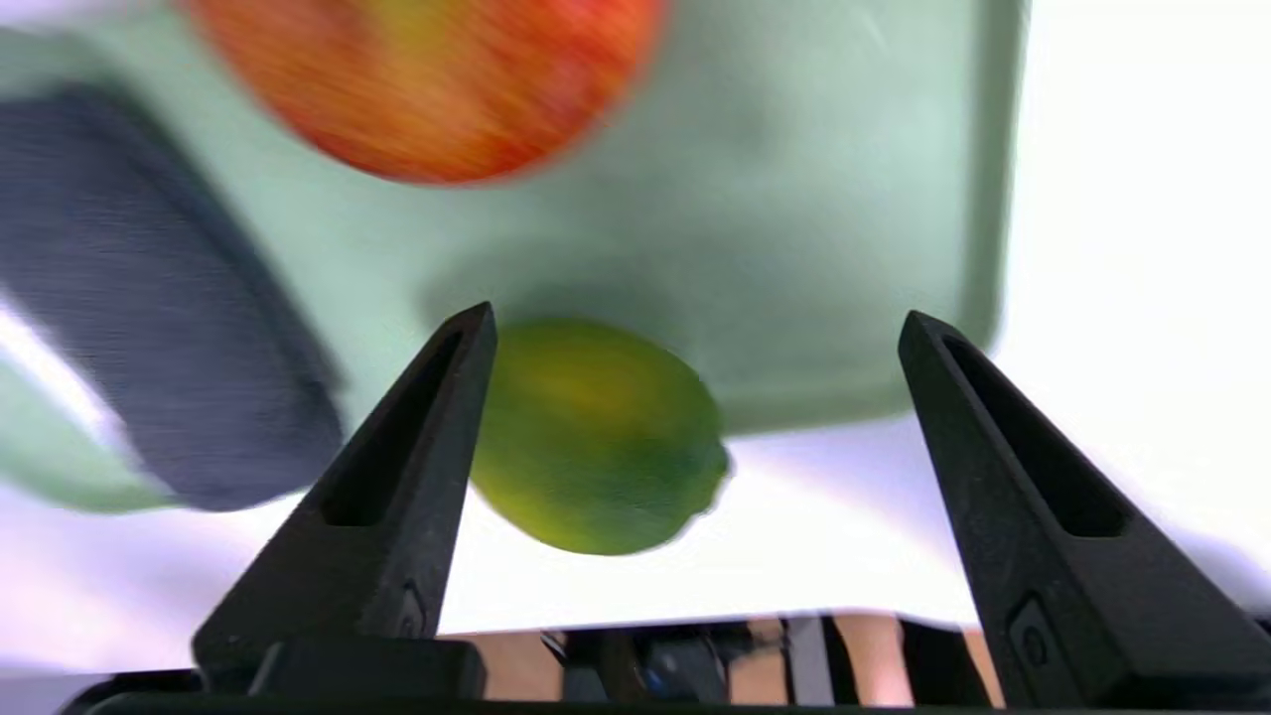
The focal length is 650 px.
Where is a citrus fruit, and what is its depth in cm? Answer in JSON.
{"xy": [597, 431], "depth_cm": 16.0}
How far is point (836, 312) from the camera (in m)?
0.195
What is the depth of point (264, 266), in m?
0.197
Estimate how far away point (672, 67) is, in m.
0.155
